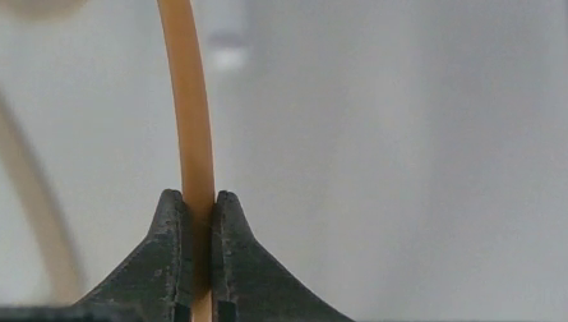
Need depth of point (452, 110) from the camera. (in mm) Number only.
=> 457
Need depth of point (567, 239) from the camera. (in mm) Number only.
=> 484
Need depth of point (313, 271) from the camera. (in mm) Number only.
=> 401
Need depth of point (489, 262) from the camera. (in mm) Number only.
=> 454
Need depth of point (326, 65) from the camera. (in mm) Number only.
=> 420
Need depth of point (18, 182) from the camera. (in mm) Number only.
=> 331
